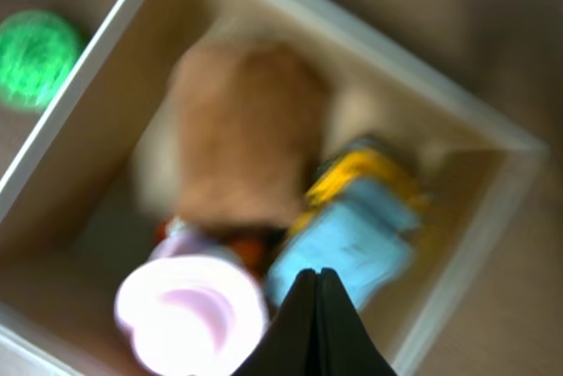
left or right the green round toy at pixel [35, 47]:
Left.
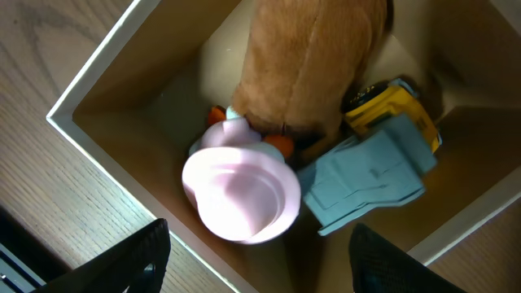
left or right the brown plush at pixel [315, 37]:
Right.
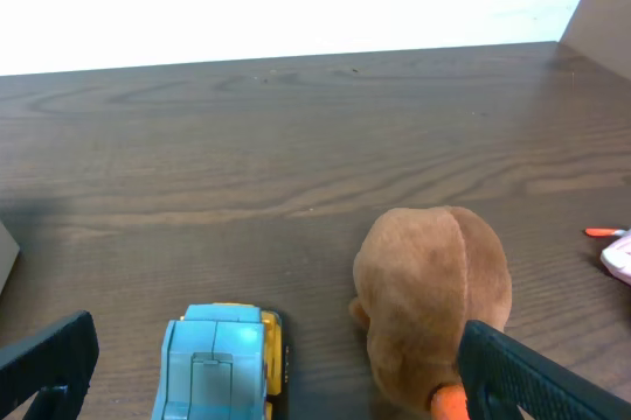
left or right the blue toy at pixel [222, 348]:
Left.
